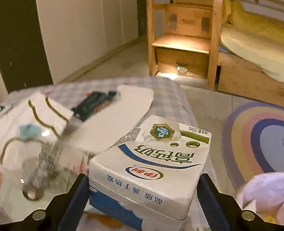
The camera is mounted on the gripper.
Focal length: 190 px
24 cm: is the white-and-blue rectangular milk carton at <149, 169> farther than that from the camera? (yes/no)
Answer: no
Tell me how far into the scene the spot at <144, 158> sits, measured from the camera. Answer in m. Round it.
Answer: 0.11
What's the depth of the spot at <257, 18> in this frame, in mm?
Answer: 1648
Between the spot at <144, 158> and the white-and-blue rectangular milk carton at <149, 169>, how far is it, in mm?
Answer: 12
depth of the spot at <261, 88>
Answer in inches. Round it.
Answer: 42
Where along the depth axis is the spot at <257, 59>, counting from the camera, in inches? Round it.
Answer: 38
